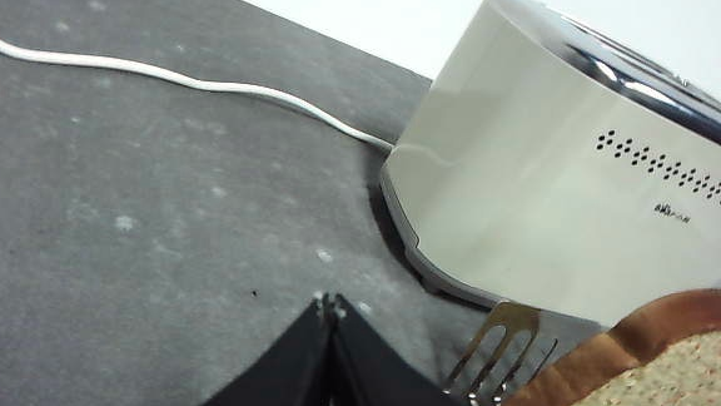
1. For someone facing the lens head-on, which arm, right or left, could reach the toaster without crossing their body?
Left.
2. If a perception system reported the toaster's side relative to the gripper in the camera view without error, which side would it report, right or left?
Right.
